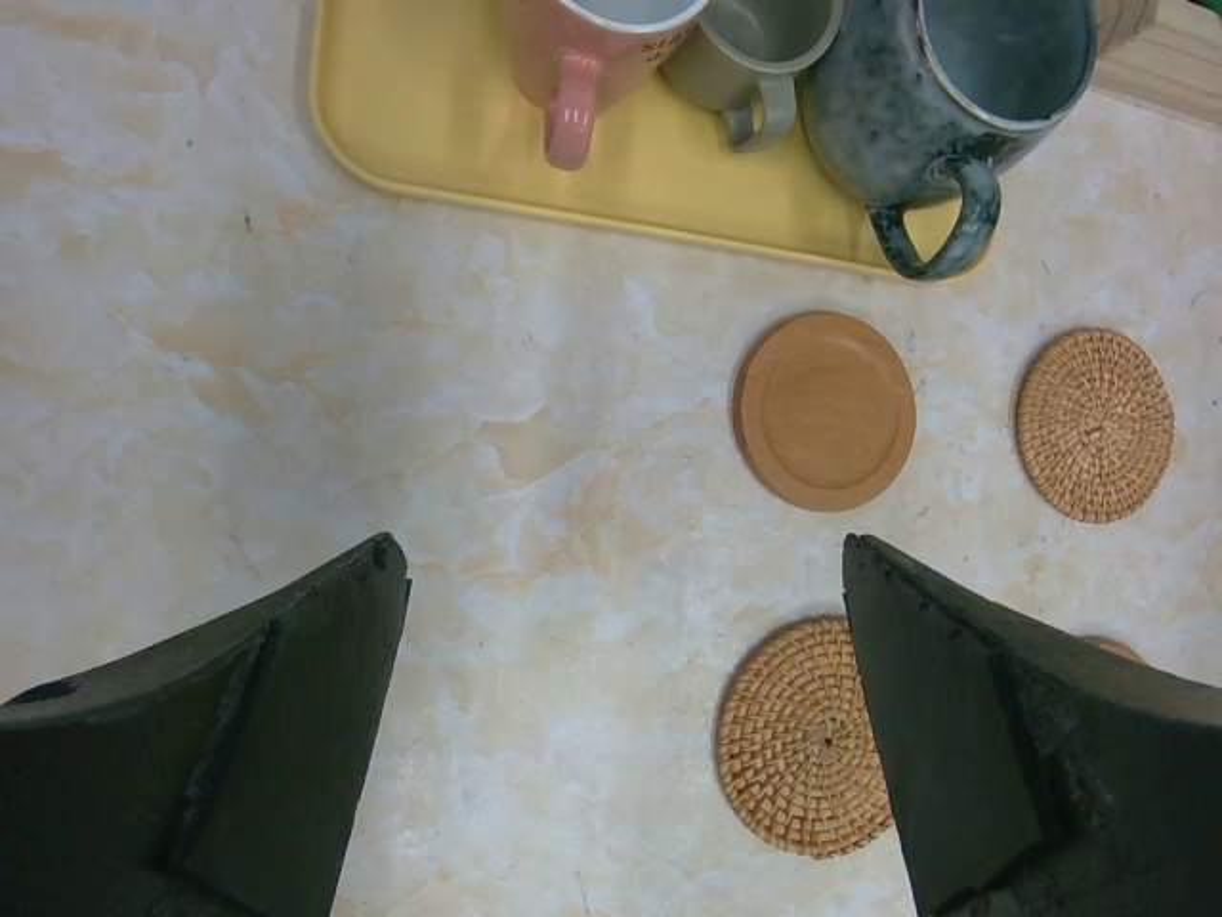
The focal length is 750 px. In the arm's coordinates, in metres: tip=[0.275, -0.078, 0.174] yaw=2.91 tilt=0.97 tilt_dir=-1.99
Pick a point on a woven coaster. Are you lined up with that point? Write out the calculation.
Woven coaster: at (799, 772)
Where the gripper would land if lowered vertically: (528, 536)
Gap right in the picture: about 0.122 m
Gap up in the picture: about -0.107 m
Picture right, in the arm's axes = (cos(yaw), sin(yaw)) = (cos(2.91), sin(2.91)) = (-0.973, 0.230)
Picture up, in the arm's axes = (-sin(yaw), cos(yaw)) = (-0.230, -0.973)
Move = gap right * picture right + gap up * picture up = 0.122 * (-0.973, 0.230) + (-0.107) * (-0.230, -0.973) = (-0.094, 0.132) m
New position = tip + move = (0.275, -0.078) + (-0.094, 0.132) = (0.181, 0.054) m
Distance to move = sqrt((-0.094)^2 + 0.132^2) = 0.162 m
Lined up (within 0.02 m)? 0.162 >= 0.02, so no
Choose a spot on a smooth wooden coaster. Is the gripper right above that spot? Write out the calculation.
Smooth wooden coaster: at (825, 405)
Where the gripper would land if lowered vertically: (528, 536)
Gap right in the picture: about 0.134 m
Gap up in the picture: about 0.056 m
Picture right, in the arm's axes = (cos(yaw), sin(yaw)) = (cos(2.91), sin(2.91)) = (-0.973, 0.230)
Picture up, in the arm's axes = (-sin(yaw), cos(yaw)) = (-0.230, -0.973)
Move = gap right * picture right + gap up * picture up = 0.134 * (-0.973, 0.230) + 0.056 * (-0.230, -0.973) = (-0.143, -0.024) m
New position = tip + move = (0.275, -0.078) + (-0.143, -0.024) = (0.132, -0.102) m
Distance to move = sqrt((-0.143)^2 + (-0.024)^2) = 0.145 m
Lined up (within 0.02 m)? 0.145 >= 0.02, so no
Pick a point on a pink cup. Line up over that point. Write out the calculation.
Pink cup: at (583, 52)
Where the gripper would land if lowered vertically: (528, 536)
Gap right in the picture: about 0.007 m
Gap up in the picture: about 0.155 m
Picture right, in the arm's axes = (cos(yaw), sin(yaw)) = (cos(2.91), sin(2.91)) = (-0.973, 0.230)
Picture up, in the arm's axes = (-sin(yaw), cos(yaw)) = (-0.230, -0.973)
Move = gap right * picture right + gap up * picture up = 0.007 * (-0.973, 0.230) + 0.155 * (-0.230, -0.973) = (-0.042, -0.149) m
New position = tip + move = (0.275, -0.078) + (-0.042, -0.149) = (0.233, -0.227) m
Distance to move = sqrt((-0.042)^2 + (-0.149)^2) = 0.155 m
Already lined up (within 0.02 m)? 0.155 >= 0.02, so no
